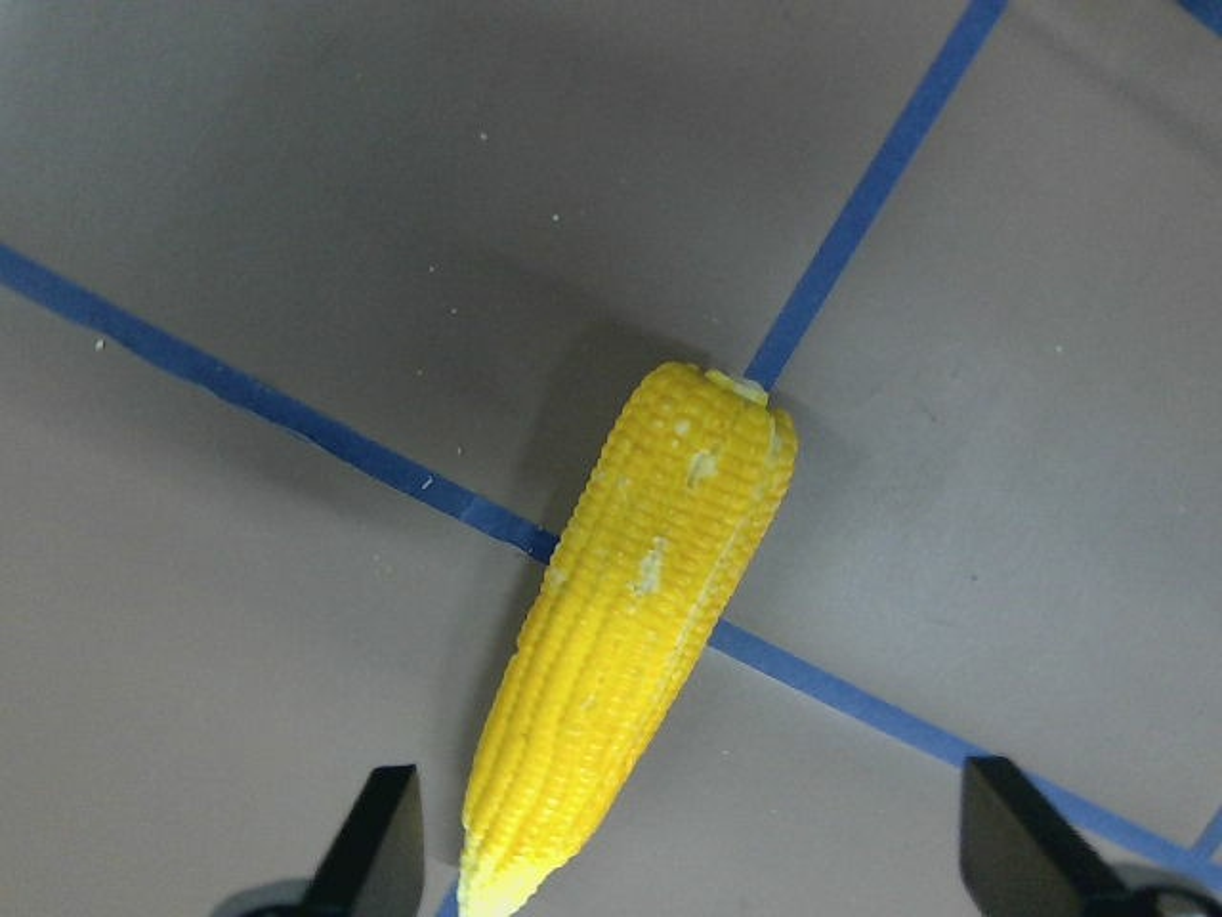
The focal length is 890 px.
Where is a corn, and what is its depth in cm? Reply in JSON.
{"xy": [676, 507], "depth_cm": 22.3}
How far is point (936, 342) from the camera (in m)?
0.28
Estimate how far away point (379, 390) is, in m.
0.26
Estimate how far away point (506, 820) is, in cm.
24.1
